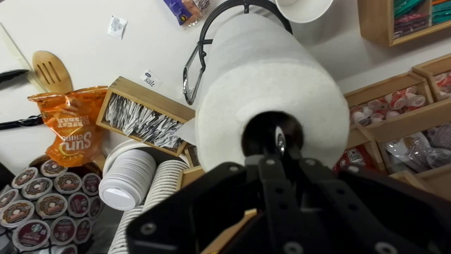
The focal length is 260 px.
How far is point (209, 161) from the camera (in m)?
0.18
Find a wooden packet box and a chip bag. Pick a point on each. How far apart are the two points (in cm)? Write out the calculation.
Wooden packet box: at (155, 94), depth ≈ 53.4 cm
Chip bag: at (75, 130), depth ≈ 49.4 cm
Offset in the image plane ≈ 15.9 cm
Depth offset = 53.4 − 49.4 = 4.0 cm
Straight-line distance = √(offset in the image plane² + depth offset²) = √(15.9² + 4.0²) = 16.4 cm
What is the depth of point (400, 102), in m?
0.52
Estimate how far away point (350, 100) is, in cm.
55.2
